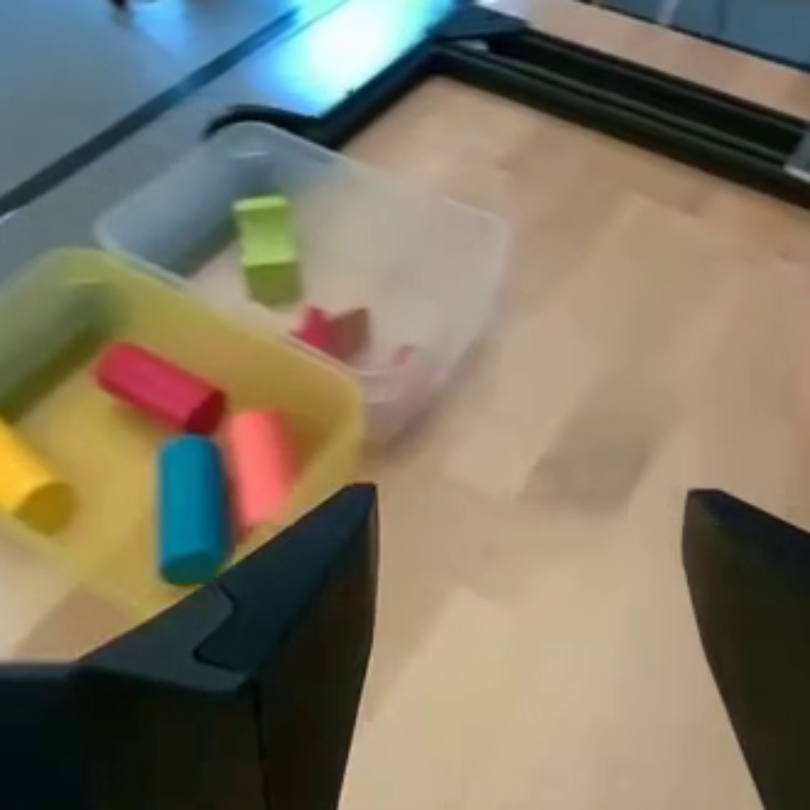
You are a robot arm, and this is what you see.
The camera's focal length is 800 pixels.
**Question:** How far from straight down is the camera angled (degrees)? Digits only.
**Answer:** 38

